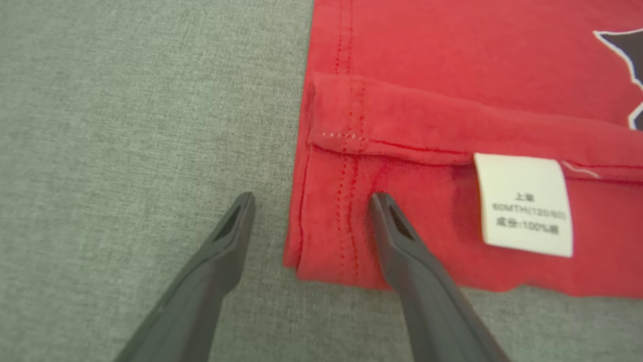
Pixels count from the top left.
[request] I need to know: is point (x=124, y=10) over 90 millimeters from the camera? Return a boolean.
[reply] True
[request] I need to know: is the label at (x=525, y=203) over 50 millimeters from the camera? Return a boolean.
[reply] True
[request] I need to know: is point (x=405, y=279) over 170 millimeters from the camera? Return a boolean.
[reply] False
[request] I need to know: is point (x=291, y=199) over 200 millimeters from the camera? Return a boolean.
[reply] False
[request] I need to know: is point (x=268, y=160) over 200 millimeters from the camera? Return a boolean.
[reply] False
